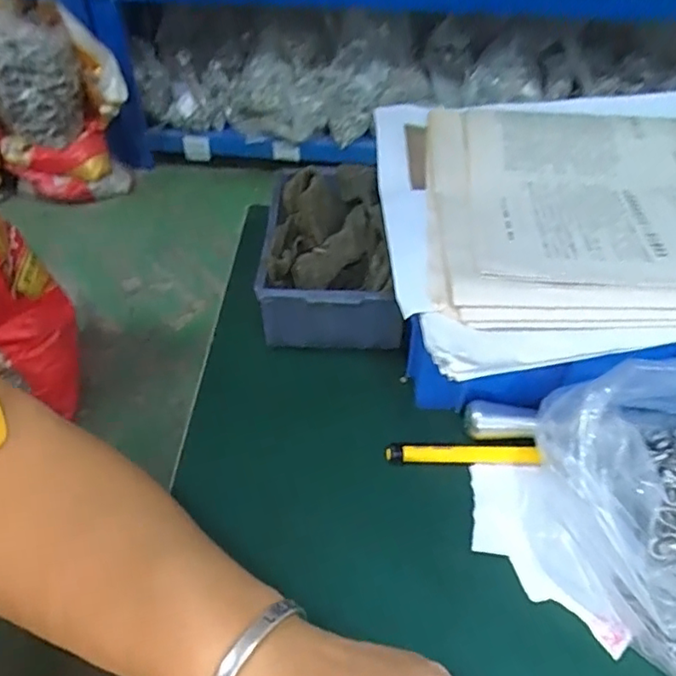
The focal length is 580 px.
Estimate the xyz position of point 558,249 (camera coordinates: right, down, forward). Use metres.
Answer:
(0.108, -0.044, 0.286)

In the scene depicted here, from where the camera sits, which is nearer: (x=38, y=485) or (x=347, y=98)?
(x=38, y=485)

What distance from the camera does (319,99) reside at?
1.671m

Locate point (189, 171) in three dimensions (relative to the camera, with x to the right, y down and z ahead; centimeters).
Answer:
(-56.2, -63.0, 219.8)

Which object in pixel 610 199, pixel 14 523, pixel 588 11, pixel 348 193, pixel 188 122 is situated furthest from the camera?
pixel 188 122

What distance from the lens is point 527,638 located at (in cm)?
26.4

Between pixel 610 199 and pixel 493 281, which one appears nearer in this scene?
pixel 493 281

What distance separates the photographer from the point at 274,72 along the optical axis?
1.619 m

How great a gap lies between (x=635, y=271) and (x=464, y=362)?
96 mm

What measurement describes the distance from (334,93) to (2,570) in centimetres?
159.9

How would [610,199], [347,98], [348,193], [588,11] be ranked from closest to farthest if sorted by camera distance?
[610,199]
[348,193]
[588,11]
[347,98]

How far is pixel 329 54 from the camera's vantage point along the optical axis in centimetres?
159.0

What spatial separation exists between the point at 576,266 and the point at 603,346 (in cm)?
4.4

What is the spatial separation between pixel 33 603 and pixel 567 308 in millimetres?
263

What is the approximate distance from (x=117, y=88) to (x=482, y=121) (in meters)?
2.036

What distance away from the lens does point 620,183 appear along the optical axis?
334 mm

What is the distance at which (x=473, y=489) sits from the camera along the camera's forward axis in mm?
315

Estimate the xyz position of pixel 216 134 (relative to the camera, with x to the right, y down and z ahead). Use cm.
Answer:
(-43.3, -72.8, 207.4)

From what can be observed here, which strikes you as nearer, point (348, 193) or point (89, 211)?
point (348, 193)

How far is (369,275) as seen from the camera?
1.195 ft

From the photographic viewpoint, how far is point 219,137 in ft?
6.855

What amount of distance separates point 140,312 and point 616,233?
57.45 inches

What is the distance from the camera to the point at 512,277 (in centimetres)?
26.8
